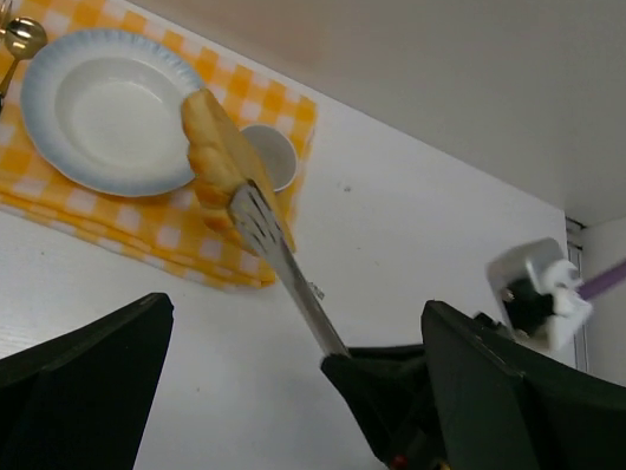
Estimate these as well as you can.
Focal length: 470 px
How far are the white plate seen at (89, 180) and the spot at (464, 51) from each other?
Answer: about 484 mm
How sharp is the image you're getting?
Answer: Somewhat soft and slightly blurry
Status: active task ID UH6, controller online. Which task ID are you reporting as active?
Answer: The active task ID is UH6.
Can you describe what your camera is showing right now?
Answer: A fork held in front of me has a piece of bread on its tines, above a white surface with a plate, a small white cup and a yellow checkered cloth.
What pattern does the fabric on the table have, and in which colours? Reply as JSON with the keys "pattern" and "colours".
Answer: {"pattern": "checkered", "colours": ["yellow", "white"]}
What's the spatial distance between the golden bread roll seen at (213, 155) and the spot at (269, 47)?
Answer: about 373 mm
